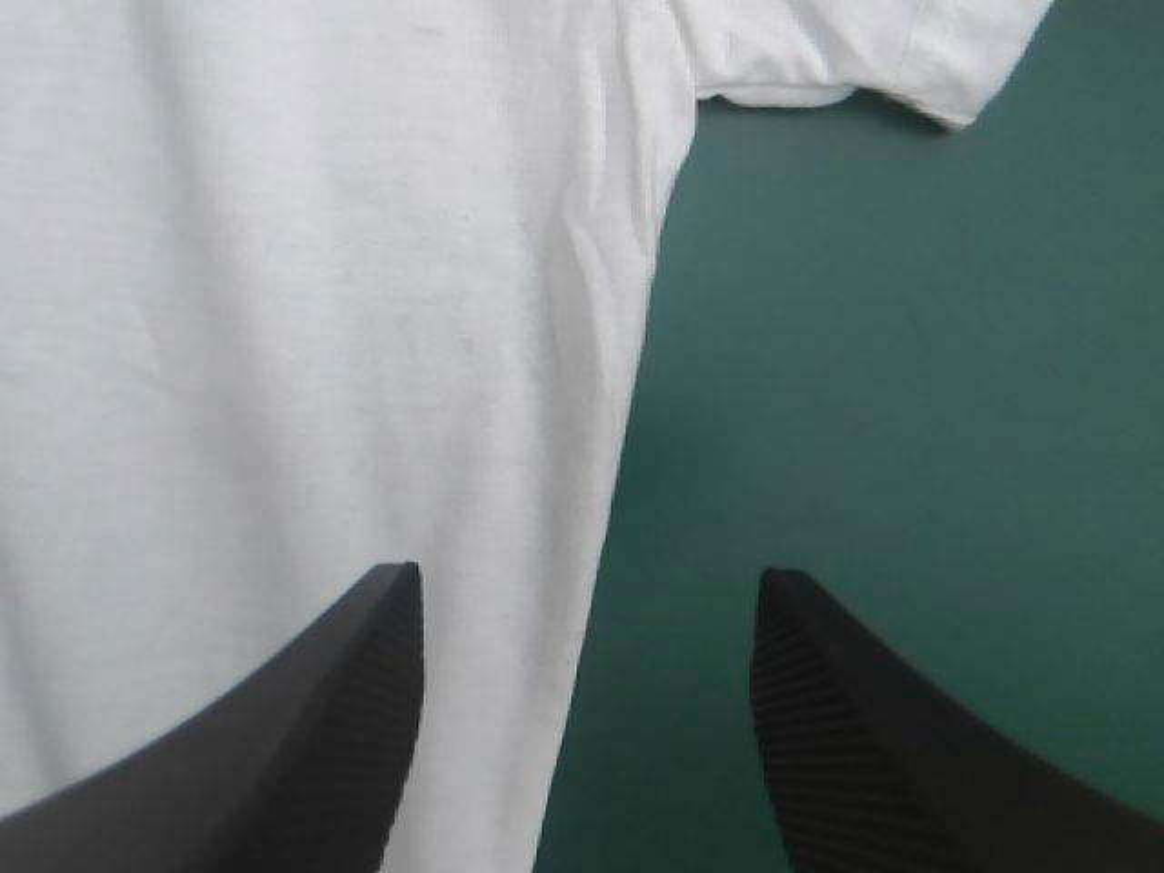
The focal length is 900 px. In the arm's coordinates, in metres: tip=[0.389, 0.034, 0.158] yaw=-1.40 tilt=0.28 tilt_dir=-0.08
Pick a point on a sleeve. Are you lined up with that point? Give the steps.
Sleeve: at (939, 55)
Where the gripper would land: (559, 508)
Error right in the picture ~ 0.080 m
Error up in the picture ~ 0.101 m
Picture right, in the arm's axes = (cos(yaw), sin(yaw)) = (cos(-1.40), sin(-1.40)) = (0.170, -0.985)
Picture up, in the arm's axes = (-sin(yaw), cos(yaw)) = (0.985, 0.170)
Move = error right * picture right + error up * picture up = 0.080 * (0.170, -0.985) + 0.101 * (0.985, 0.170) = (0.113, -0.062) m
New position = tip + move = (0.389, 0.034) + (0.113, -0.062) = (0.502, -0.028) m
Distance to move = sqrt(0.113**2 + (-0.062)**2) = 0.129 m
Lined up (within 0.02 m)? 0.129 >= 0.02, so no
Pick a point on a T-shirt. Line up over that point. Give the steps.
T-shirt: at (330, 250)
Where the gripper would land: (559, 508)
Error right in the picture ~ -0.049 m
Error up in the picture ~ 0.055 m
Picture right, in the arm's axes = (cos(yaw), sin(yaw)) = (cos(-1.40), sin(-1.40)) = (0.170, -0.985)
Picture up, in the arm's axes = (-sin(yaw), cos(yaw)) = (0.985, 0.170)
Move = error right * picture right + error up * picture up = -0.049 * (0.170, -0.985) + 0.055 * (0.985, 0.170) = (0.046, 0.058) m
New position = tip + move = (0.389, 0.034) + (0.046, 0.058) = (0.435, 0.092) m
Distance to move = sqrt(0.046**2 + 0.058**2) = 0.074 m
Lined up already (within 0.02 m)? 0.074 >= 0.02, so no
